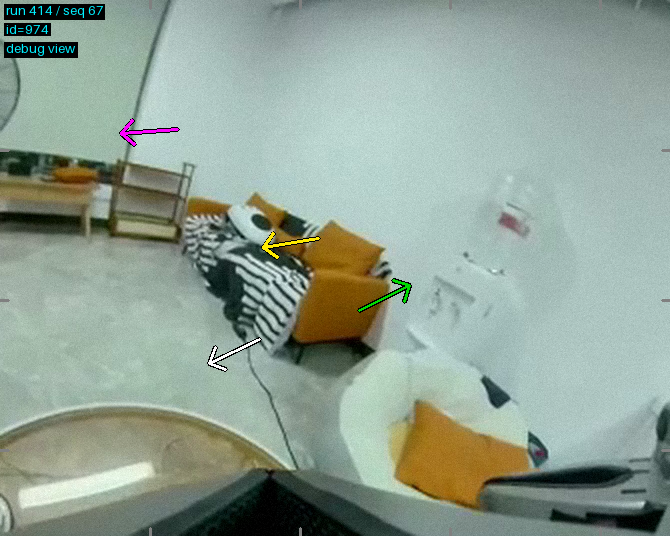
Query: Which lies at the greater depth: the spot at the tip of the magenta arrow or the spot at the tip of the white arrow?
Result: the spot at the tip of the magenta arrow
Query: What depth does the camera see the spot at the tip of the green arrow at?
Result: 1.91 meters
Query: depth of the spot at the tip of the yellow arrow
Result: 2.13 meters
